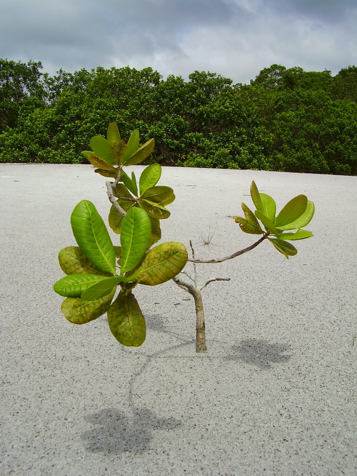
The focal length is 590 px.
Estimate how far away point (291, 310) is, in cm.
165.6
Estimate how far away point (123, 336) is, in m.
0.962
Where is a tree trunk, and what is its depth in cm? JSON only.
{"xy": [199, 322], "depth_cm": 135.1}
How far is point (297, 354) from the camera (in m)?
1.422
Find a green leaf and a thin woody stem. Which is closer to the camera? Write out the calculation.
Green leaf: pixel (93, 236), depth ~ 95.0 cm
Thin woody stem: pixel (233, 254), depth ~ 116.8 cm
Comparison: 95.0 < 116.8
Closer to the camera: green leaf
